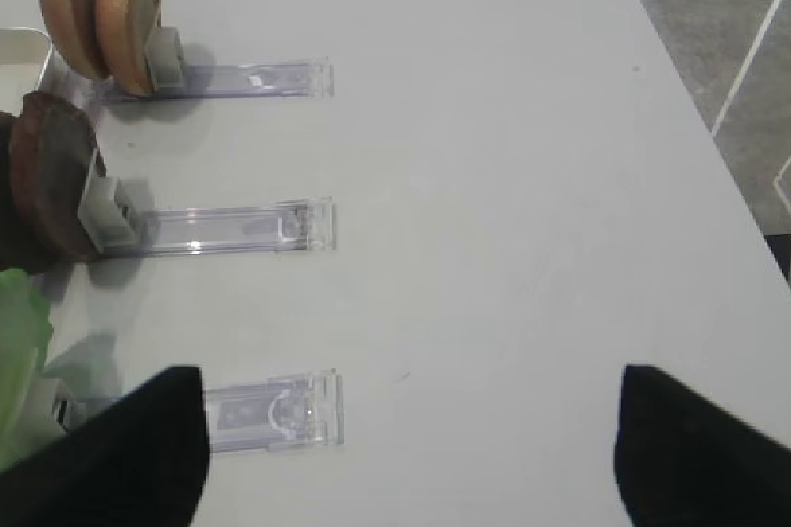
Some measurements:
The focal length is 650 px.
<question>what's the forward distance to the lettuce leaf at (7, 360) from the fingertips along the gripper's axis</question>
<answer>That'd be 14.5 cm.</answer>
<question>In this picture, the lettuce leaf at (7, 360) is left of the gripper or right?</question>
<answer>Left!</answer>
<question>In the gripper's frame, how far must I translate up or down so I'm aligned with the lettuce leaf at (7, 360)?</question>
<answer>Move the gripper 7.1 cm down.</answer>
